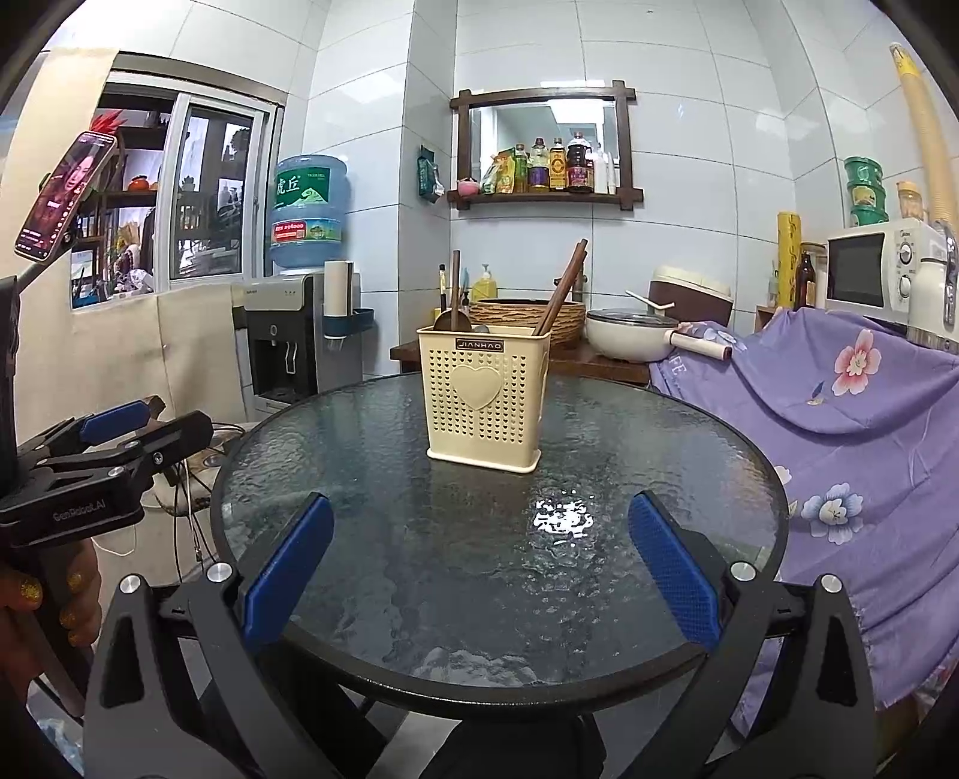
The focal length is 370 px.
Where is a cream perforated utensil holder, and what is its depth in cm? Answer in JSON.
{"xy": [484, 382], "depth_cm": 39.4}
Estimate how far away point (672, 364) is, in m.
0.907
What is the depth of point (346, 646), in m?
0.182
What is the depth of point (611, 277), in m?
1.310
